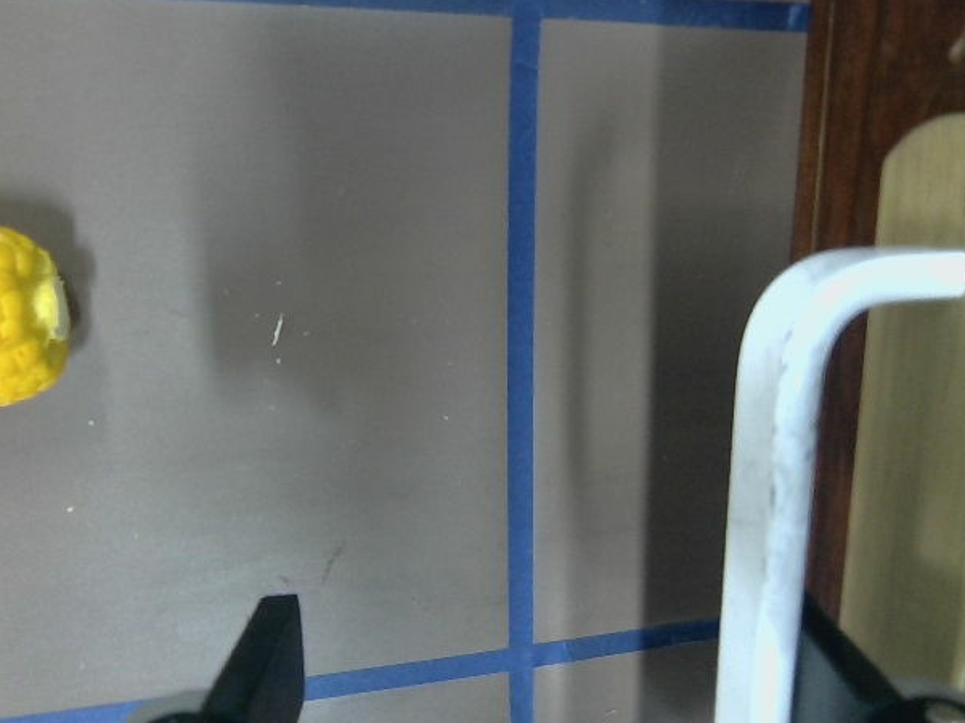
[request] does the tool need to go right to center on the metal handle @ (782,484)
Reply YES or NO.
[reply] YES
